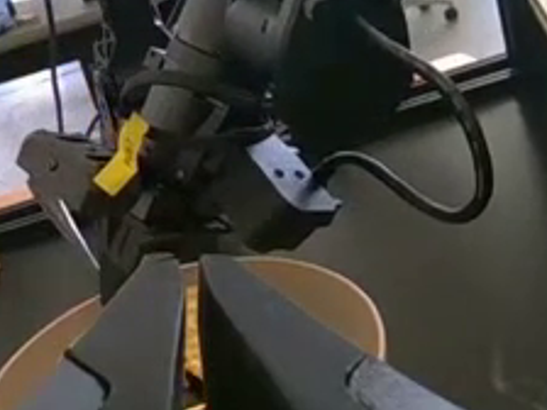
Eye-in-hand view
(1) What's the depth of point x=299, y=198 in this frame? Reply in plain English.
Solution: Measured from the camera, point x=299, y=198 is 38.9cm away.
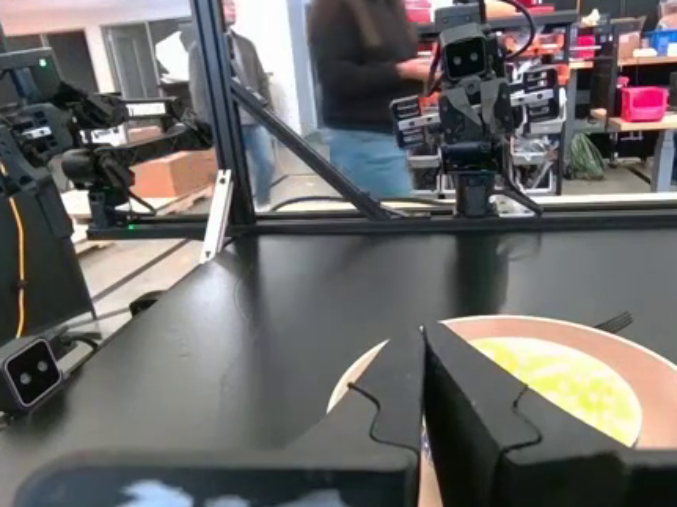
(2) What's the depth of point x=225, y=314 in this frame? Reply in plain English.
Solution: Measured from the camera, point x=225, y=314 is 54.1cm away.
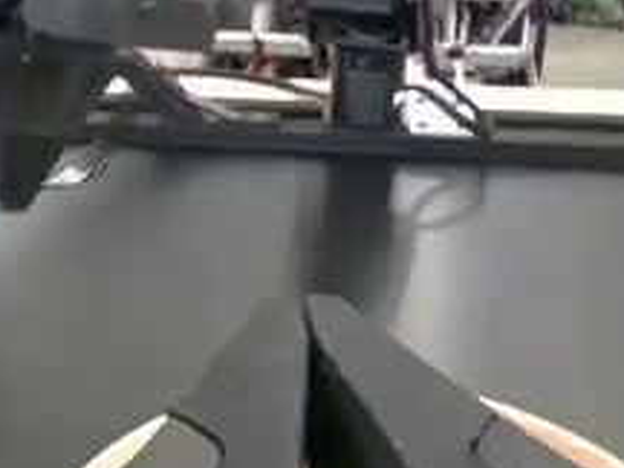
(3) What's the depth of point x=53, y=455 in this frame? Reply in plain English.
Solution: Measured from the camera, point x=53, y=455 is 39.6cm away.
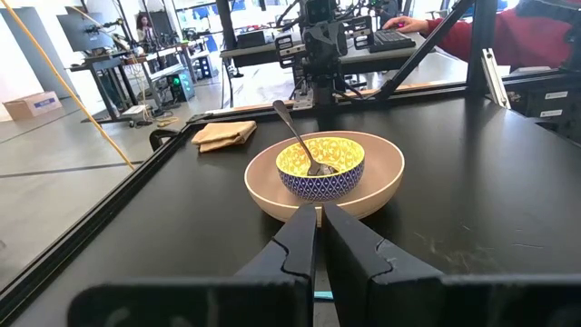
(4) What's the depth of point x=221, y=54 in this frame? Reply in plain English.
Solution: Measured from the camera, point x=221, y=54 is 117.6cm away.
